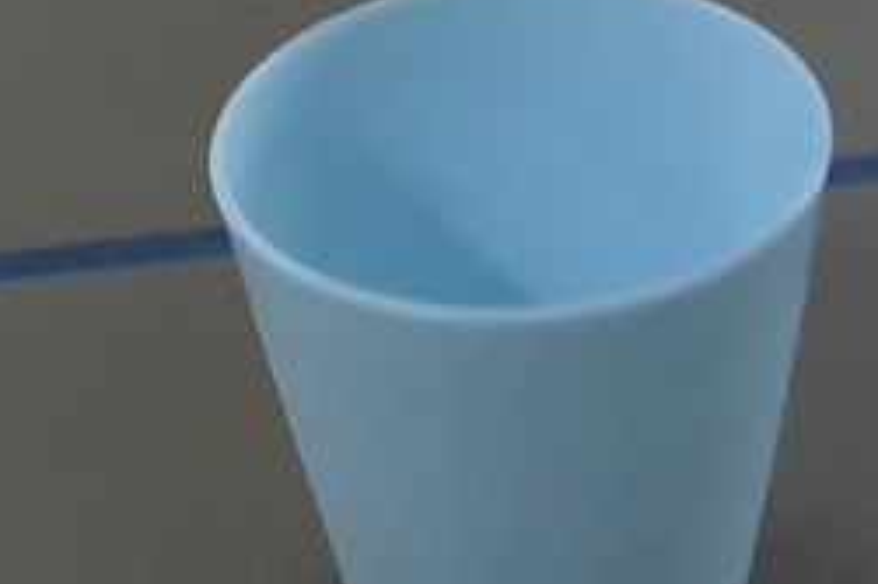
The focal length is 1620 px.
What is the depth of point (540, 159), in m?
0.241
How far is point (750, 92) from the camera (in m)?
0.216
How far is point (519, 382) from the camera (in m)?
0.174
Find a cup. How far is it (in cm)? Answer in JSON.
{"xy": [519, 201], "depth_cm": 24.4}
